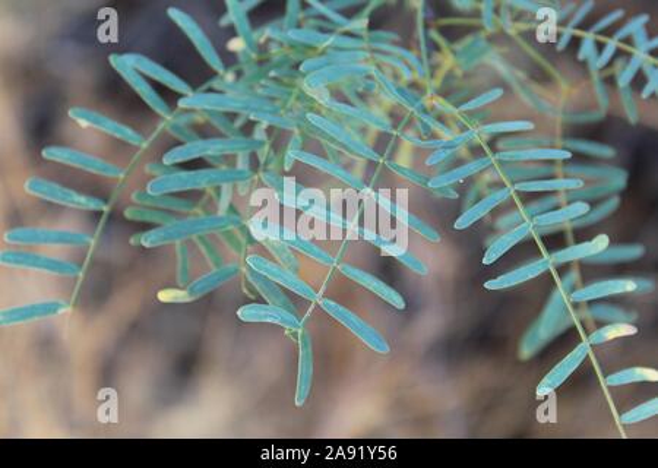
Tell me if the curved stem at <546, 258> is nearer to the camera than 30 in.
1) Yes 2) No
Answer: 1) Yes
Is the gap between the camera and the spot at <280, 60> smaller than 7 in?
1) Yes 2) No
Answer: 2) No
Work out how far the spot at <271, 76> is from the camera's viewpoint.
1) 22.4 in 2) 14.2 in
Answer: 2) 14.2 in
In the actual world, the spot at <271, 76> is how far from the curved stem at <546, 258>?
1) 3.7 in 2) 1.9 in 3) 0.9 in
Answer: 1) 3.7 in
